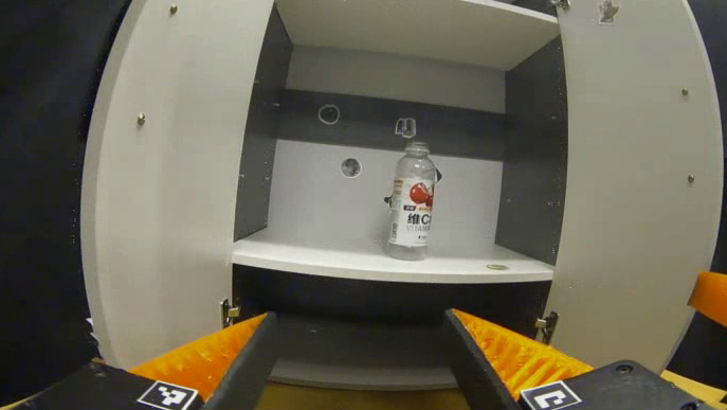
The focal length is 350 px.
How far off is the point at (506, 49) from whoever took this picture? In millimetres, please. Roughly 539 mm.
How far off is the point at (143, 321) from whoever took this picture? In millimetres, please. Roughly 199 mm.
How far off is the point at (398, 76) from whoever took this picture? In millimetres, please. Roughly 647 mm.
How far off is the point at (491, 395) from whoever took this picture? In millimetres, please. Roughly 89 mm.
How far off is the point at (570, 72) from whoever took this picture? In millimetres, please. Roughly 402 mm.
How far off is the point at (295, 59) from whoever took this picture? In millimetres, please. Roughly 636 mm.
